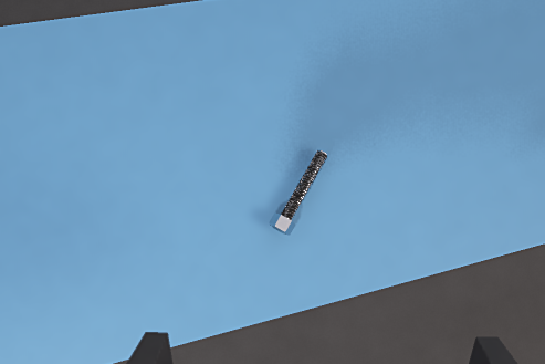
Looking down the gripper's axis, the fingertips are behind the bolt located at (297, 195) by 13 cm.
